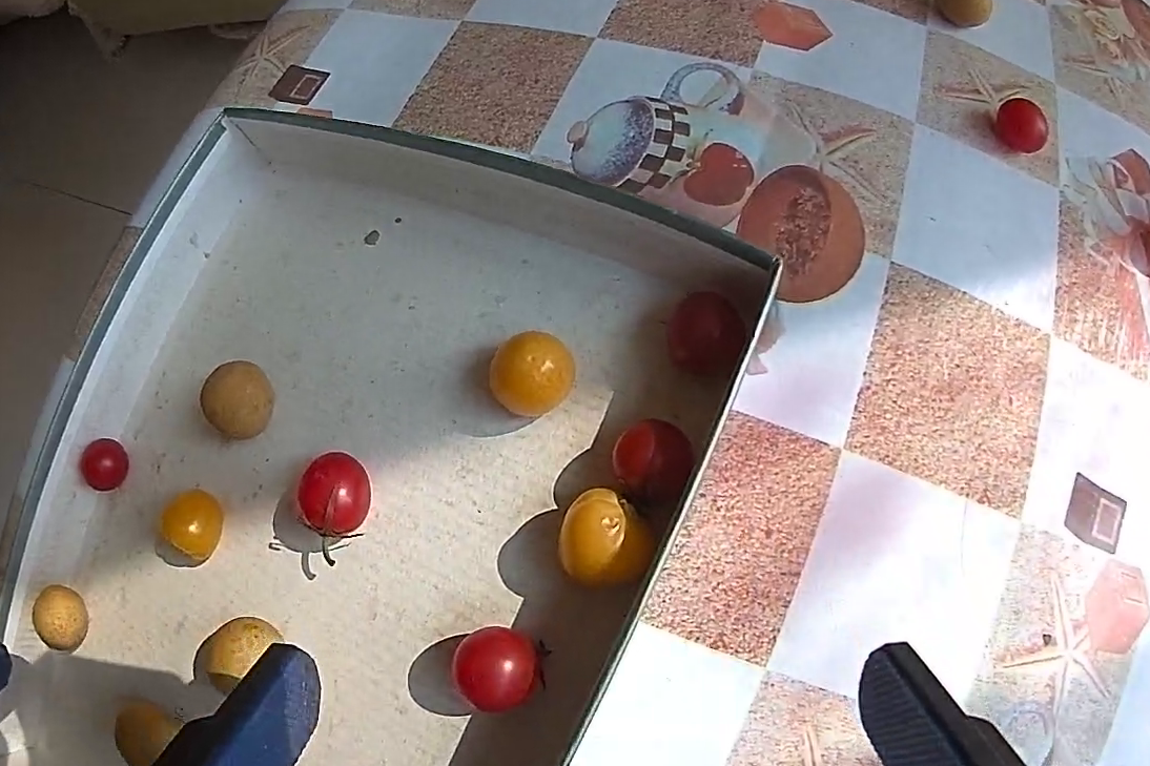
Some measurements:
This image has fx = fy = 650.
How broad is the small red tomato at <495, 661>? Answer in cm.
2.2 cm
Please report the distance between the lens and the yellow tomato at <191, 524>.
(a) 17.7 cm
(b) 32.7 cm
a
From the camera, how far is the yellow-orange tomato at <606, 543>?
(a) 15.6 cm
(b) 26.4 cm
a
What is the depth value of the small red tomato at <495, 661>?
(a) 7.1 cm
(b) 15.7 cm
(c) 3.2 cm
b
